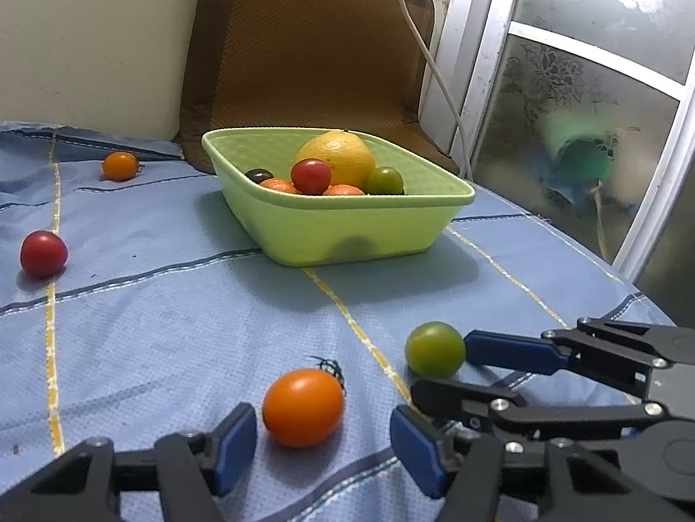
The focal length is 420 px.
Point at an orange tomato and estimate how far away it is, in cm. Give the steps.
Position in the image: (304, 404)
Edge pixels: (262, 407), (343, 407)
Apparent size = 343 - 262 = 81 px
True size ~ 3.0 cm
Depth = focal length * true size / apparent size = 420 * 3.0 / 81 = 15.6 cm
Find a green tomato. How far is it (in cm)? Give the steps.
Position in the image: (436, 351)
Edge pixels: (405, 349), (465, 349)
Apparent size = 465 - 405 = 60 px
True size ~ 2.9 cm
Depth = focal length * true size / apparent size = 420 * 2.9 / 60 = 20.3 cm
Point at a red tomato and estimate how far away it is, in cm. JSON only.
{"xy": [43, 253], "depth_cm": 20.0}
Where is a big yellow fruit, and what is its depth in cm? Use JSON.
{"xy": [348, 156], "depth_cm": 29.8}
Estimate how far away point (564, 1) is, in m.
0.413
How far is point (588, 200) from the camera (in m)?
0.513
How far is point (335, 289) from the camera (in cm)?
24.8
